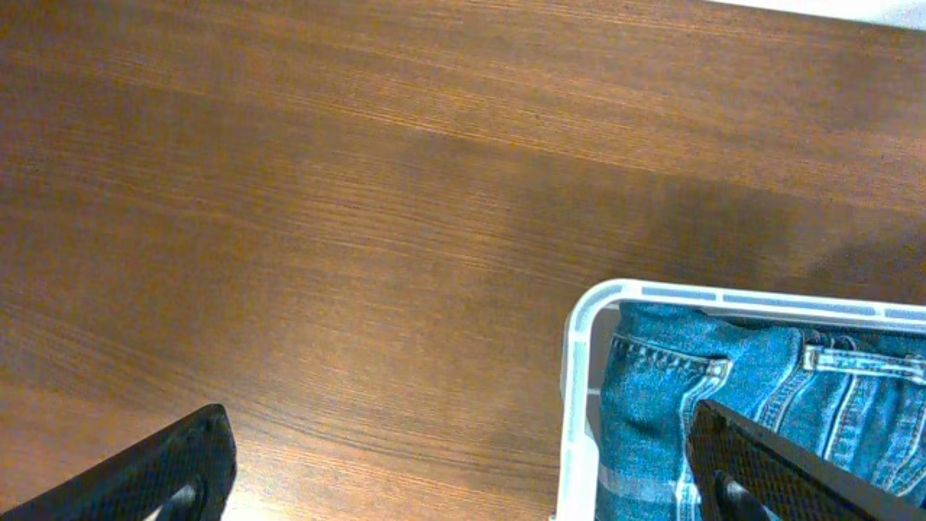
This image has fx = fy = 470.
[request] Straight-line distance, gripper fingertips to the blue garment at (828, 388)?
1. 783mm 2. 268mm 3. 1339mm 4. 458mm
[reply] 2. 268mm
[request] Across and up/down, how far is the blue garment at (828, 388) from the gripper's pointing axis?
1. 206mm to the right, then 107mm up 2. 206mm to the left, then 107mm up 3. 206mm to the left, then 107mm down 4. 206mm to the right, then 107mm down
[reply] 4. 206mm to the right, then 107mm down
